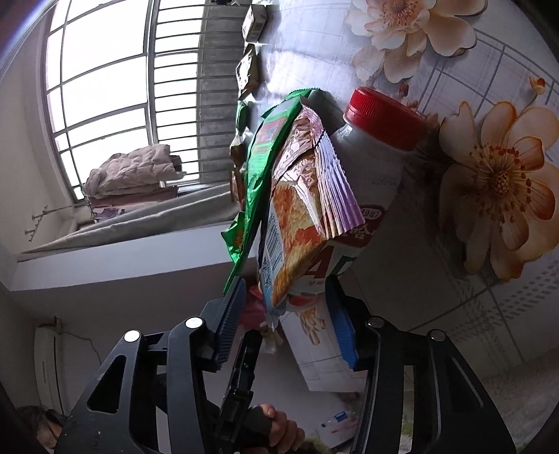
- What's the additional depth of the surface at (167, 68) compared with the surface at (358, 112)? No need to be exact.
- 48 inches.
- What's the additional depth of the surface at (293, 390) compared with the surface at (408, 240)? No need to be exact.
- 37 inches.
- What is the distance between the camera and the surface at (356, 71)? No need to be exact.
- 5 inches.
- what is distance of the surface at (376, 77) to the camera
No need to be exact.
- 4 inches.
- Less than 2 inches between the lens and the surface at (437, 211)?
- No.
